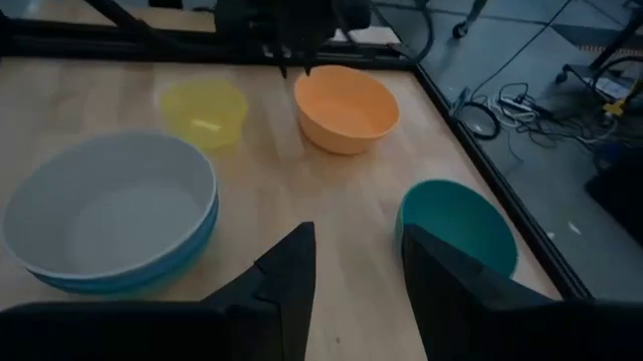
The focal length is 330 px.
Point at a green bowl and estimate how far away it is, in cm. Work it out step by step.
Pixel: (443, 207)
Edges: (400, 208), (513, 237)
Apparent span = sqrt((513 - 400)^2 + (237 - 208)^2) = 117 px
Actual span ≈ 14.5 cm
Distance = focal length * actual span / apparent span = 330 * 14.5 / 117 = 40.9 cm
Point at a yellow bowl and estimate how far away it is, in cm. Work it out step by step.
Pixel: (202, 103)
Edges: (163, 114), (245, 114)
Apparent span = 245 - 163 = 82 px
Actual span ≈ 12.1 cm
Distance = focal length * actual span / apparent span = 330 * 12.1 / 82 = 48.7 cm
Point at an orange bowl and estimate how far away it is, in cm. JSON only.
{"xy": [349, 110], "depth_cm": 59.0}
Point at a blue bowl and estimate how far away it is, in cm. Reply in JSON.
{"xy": [111, 219], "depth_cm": 35.3}
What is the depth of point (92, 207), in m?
0.352
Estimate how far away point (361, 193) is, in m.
0.483
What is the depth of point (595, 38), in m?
3.427
